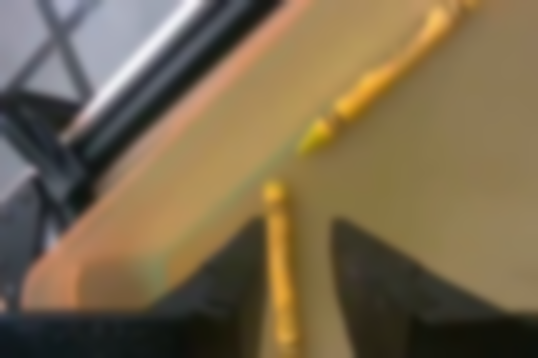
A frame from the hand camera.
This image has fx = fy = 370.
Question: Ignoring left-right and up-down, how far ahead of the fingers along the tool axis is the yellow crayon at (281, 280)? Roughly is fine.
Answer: 4 cm more.

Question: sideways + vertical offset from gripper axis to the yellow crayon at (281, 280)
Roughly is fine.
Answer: The offset is 0 cm left and 4 cm down.

